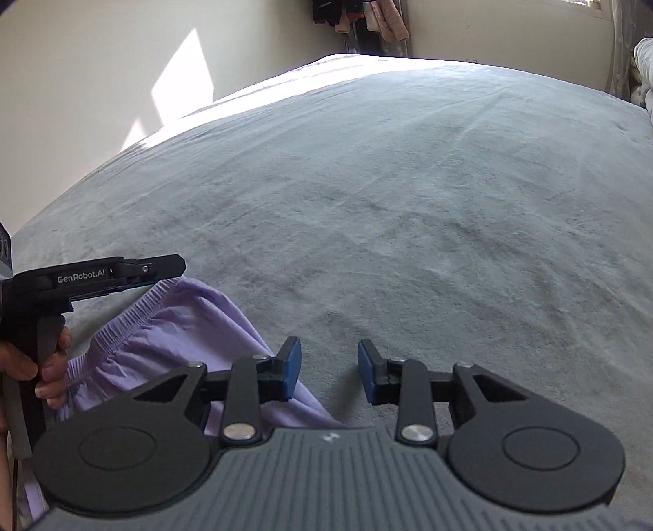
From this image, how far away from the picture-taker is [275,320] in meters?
0.201

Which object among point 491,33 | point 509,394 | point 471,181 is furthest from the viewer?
point 491,33

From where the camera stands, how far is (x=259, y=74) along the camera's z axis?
1.686 m

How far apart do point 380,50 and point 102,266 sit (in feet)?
8.163

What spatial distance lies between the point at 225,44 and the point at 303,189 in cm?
180.8

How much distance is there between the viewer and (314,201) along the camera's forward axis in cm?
30.1

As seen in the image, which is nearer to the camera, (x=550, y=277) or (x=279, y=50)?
(x=550, y=277)

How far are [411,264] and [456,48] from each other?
2276 millimetres

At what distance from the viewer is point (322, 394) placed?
0.514 ft

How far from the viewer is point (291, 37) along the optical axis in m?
1.700

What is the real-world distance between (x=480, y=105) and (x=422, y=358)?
0.529m

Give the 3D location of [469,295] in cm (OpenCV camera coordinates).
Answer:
(9.2, 1.6, 18.3)

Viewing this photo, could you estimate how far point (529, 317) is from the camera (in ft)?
0.524

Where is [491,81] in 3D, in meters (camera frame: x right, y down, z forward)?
(0.439, -0.508, 0.611)

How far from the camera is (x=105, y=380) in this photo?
146 millimetres

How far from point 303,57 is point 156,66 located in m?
1.114

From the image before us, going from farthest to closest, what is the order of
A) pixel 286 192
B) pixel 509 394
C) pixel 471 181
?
1. pixel 286 192
2. pixel 471 181
3. pixel 509 394

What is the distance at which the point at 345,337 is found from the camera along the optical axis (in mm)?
182

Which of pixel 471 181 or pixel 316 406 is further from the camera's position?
pixel 471 181

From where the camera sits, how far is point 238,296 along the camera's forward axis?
224mm

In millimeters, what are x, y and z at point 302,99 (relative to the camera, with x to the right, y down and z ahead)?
(-66, -431, 677)

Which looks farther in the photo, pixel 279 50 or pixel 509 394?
pixel 279 50

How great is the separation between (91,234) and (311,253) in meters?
0.416
